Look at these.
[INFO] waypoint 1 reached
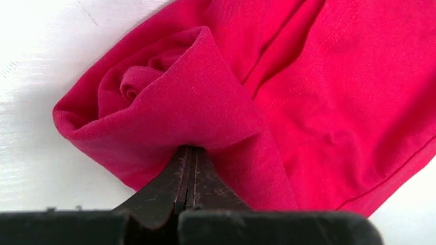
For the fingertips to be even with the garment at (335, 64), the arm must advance seven centimetres.
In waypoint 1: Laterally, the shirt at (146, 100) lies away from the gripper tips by two centimetres to the left.
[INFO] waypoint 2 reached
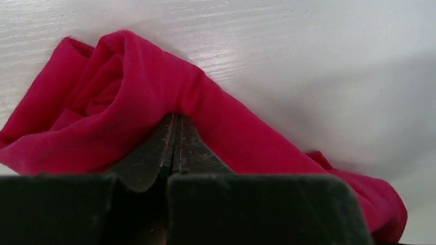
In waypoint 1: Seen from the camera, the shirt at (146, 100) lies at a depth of thirteen centimetres.
